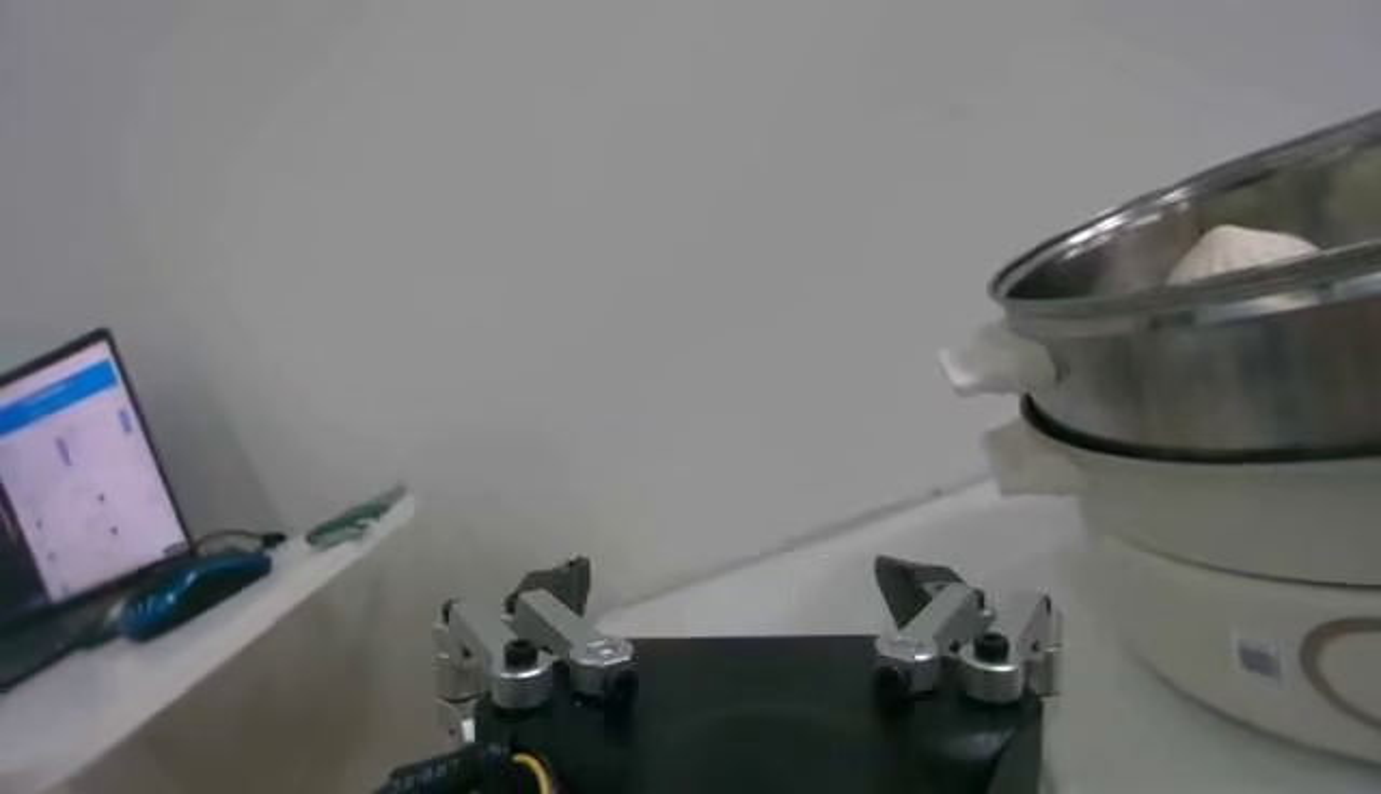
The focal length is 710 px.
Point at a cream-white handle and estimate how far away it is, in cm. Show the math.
Position in the image: (1000, 365)
Endpoints: (942, 362), (1049, 356)
Apparent span = √((1049 - 942)² + (362 - 356)²) = 107 px
Physical span ≈ 5.6 cm
Depth = focal length · physical span / apparent span = 710 · 5.6 / 107 = 37.2 cm
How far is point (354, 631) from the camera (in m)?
0.824
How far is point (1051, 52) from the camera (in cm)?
59.9
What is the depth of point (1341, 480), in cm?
24.8
